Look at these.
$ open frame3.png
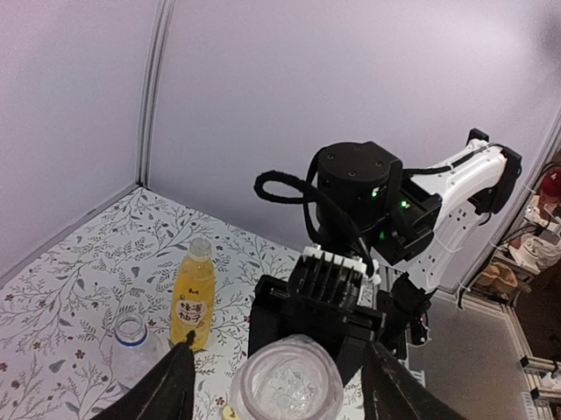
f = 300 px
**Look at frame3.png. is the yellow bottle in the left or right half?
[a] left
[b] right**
[a]

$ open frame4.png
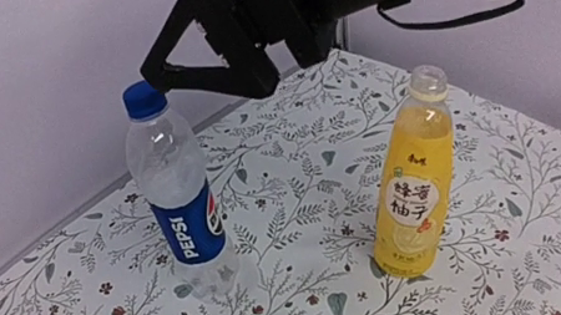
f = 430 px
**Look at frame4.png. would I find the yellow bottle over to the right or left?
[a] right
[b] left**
[a]

